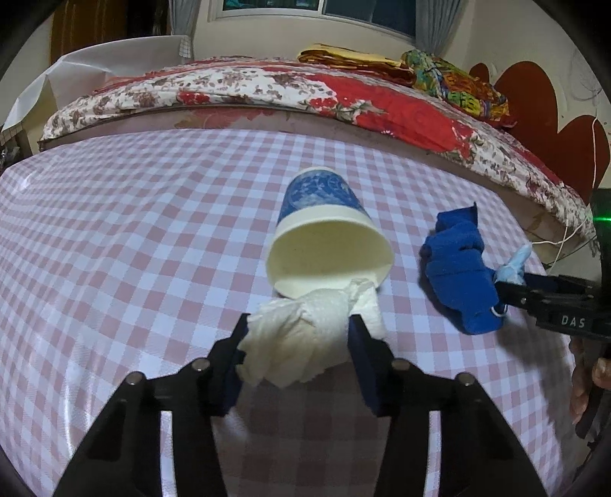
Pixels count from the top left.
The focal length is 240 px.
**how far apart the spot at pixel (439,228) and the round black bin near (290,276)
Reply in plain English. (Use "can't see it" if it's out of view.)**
can't see it

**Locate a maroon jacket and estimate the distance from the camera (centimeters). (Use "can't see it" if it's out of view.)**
can't see it

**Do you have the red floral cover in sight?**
yep

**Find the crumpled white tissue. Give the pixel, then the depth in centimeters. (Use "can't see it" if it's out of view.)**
(301,337), 10.3 centimeters

